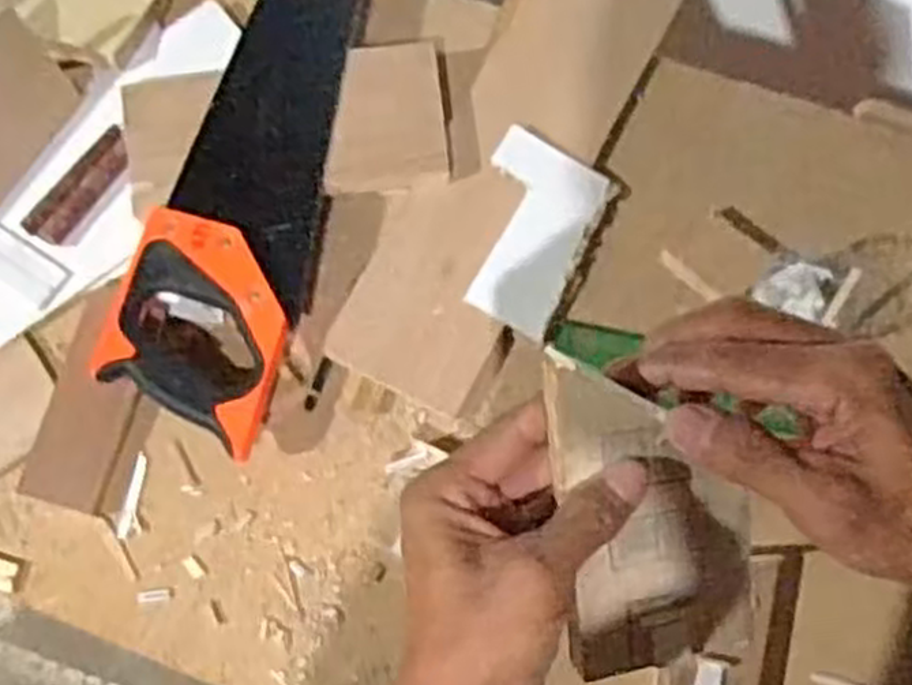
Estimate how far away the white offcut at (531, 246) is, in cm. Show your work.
Opposite edges: (564, 153), (487, 316)
Real span ≈ 12.6 cm
Span in the image = √((564 - 487)² + (316 - 153)²) = 180 px
Focal length ≈ 1030 px
Distance from the camera = focal length · real span / span in the image = 1030 · 12.6 / 180 = 72.1 cm
